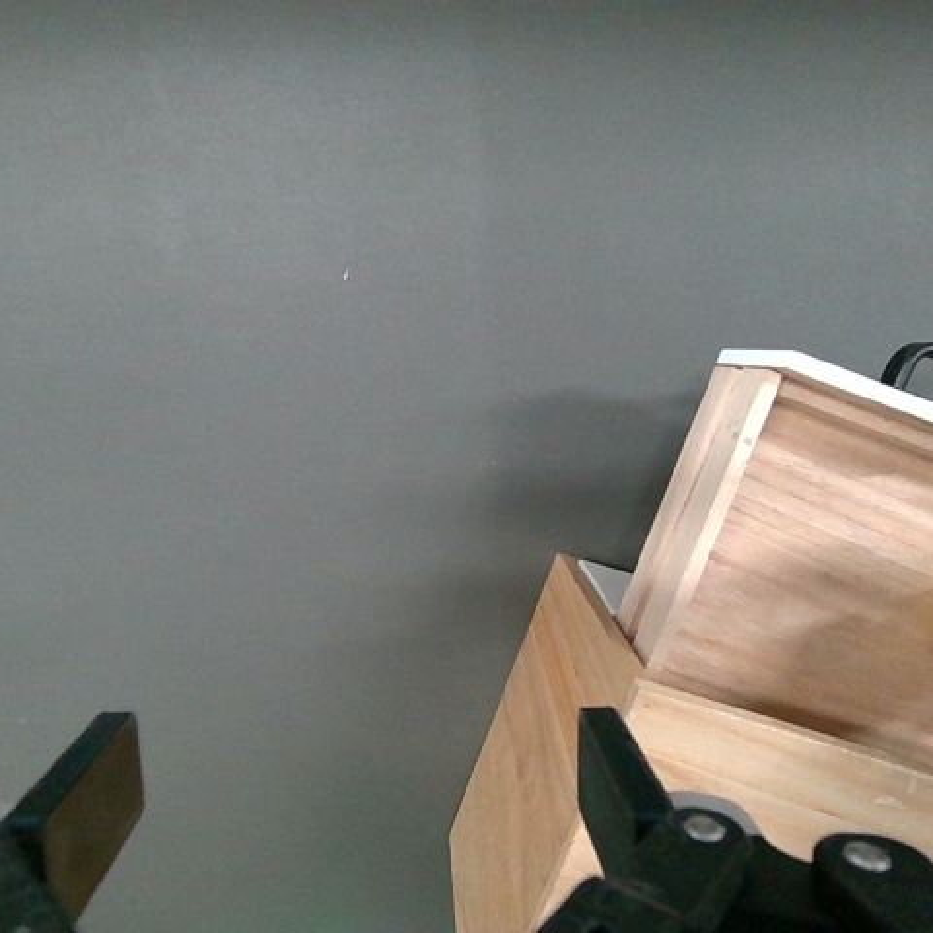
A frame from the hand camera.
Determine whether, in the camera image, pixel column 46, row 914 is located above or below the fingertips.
below
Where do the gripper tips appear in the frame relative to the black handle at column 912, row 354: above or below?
below
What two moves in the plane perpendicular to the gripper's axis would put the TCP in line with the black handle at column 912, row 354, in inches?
right: 10.7 inches, up: 4.1 inches
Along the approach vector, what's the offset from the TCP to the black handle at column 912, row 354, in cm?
23.5 centimeters
